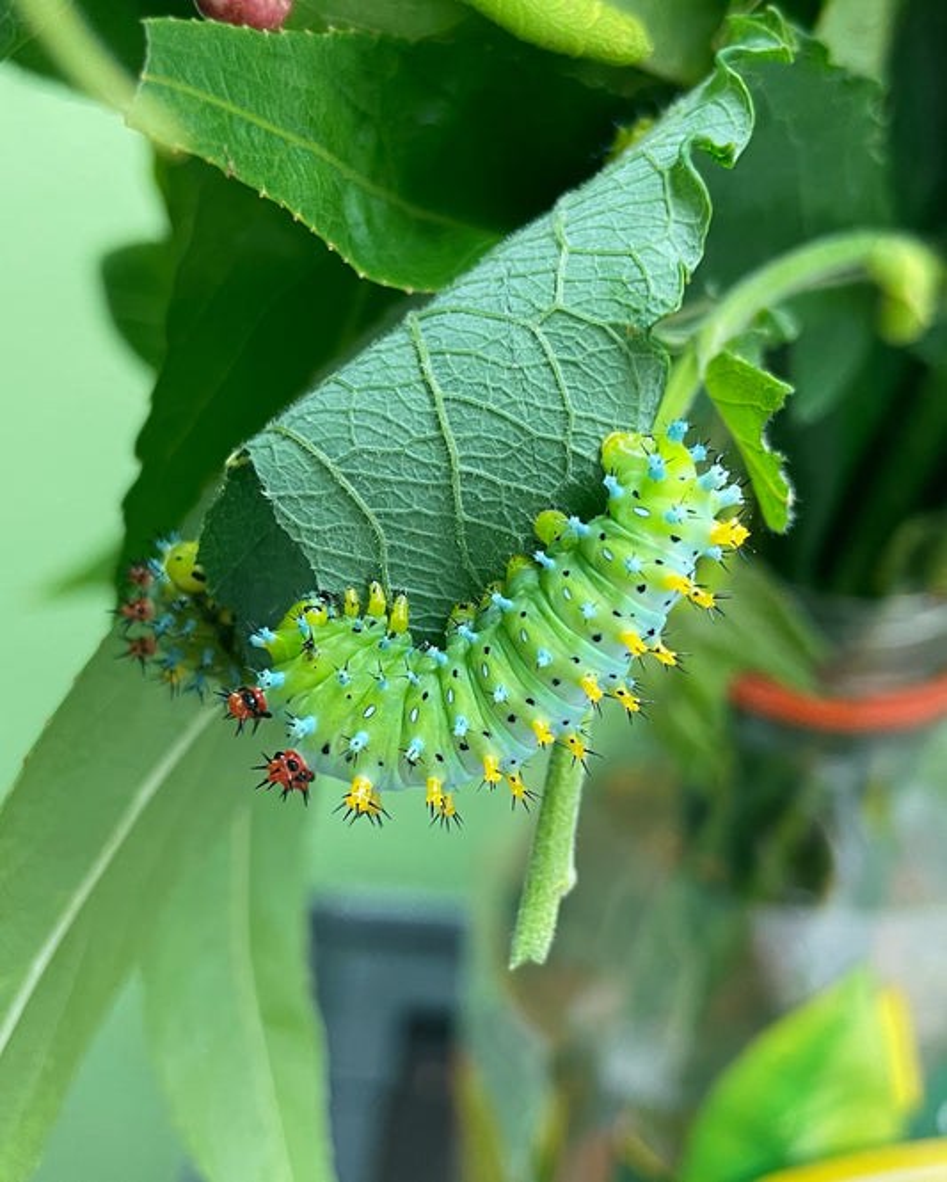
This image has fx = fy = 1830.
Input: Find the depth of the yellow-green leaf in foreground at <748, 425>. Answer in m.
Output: The depth is 0.168 metres.
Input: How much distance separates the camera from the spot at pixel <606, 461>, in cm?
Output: Looks like 16.2 centimetres.
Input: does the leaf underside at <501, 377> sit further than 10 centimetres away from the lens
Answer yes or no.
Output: yes
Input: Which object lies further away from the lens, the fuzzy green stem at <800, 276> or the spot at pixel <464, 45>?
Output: That's the fuzzy green stem at <800, 276>.
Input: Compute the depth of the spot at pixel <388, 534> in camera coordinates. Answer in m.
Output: It's about 0.159 metres away.
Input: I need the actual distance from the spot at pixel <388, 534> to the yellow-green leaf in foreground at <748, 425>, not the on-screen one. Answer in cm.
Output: Just about 3.6 centimetres.
